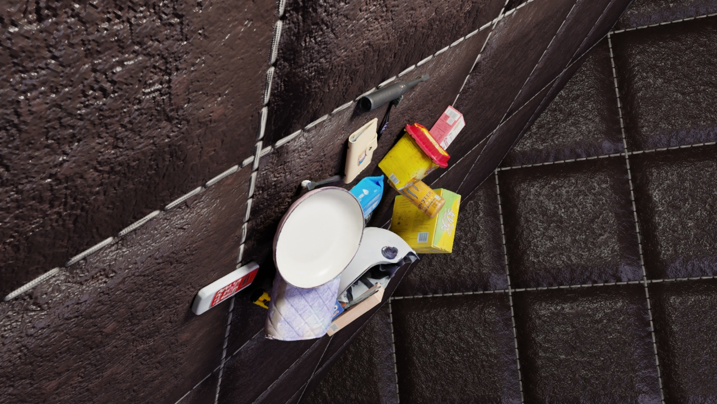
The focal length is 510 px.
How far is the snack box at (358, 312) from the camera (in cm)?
124.0
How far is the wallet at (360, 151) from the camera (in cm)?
94.8
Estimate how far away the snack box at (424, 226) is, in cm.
138.1
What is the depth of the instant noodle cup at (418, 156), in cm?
113.1
